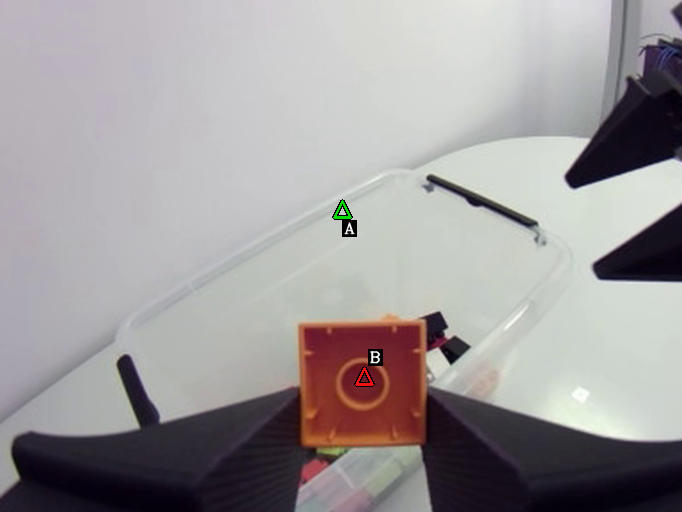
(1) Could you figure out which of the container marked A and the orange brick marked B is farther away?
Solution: The container
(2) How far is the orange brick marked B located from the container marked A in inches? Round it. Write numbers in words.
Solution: Ten inches
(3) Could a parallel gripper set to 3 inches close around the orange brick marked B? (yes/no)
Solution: Yes
